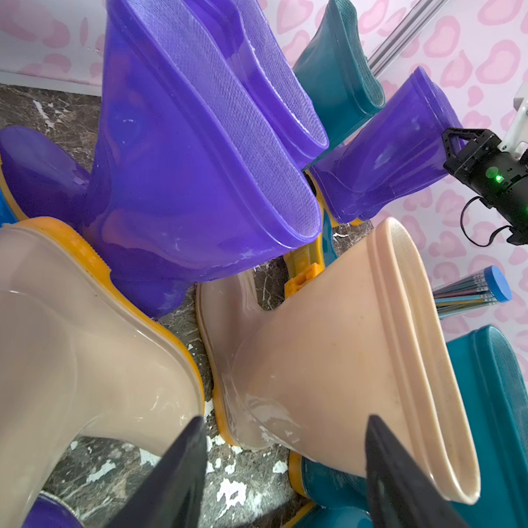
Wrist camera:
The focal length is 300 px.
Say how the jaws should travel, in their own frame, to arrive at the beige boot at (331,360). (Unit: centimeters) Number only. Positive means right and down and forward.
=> [3.5, 7.2, 10.4]
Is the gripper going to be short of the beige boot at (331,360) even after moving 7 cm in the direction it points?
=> Yes
